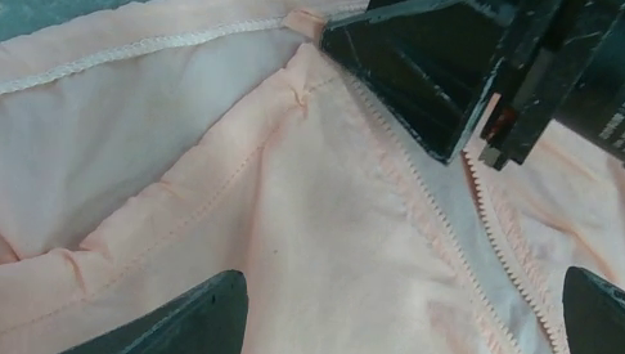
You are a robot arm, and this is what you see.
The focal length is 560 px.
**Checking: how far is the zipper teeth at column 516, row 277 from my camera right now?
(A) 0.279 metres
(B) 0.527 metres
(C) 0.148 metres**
A

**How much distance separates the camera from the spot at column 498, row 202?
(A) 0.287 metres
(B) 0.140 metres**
A

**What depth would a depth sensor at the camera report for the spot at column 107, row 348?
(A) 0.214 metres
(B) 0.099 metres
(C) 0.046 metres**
B

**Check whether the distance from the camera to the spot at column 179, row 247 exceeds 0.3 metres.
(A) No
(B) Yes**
A

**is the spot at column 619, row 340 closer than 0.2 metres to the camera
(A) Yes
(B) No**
A

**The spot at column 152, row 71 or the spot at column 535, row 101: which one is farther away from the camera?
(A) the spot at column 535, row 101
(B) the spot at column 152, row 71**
B

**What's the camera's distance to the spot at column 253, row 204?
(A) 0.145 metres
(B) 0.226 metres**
B

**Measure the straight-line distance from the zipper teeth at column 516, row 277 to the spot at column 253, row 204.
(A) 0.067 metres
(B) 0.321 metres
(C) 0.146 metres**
C

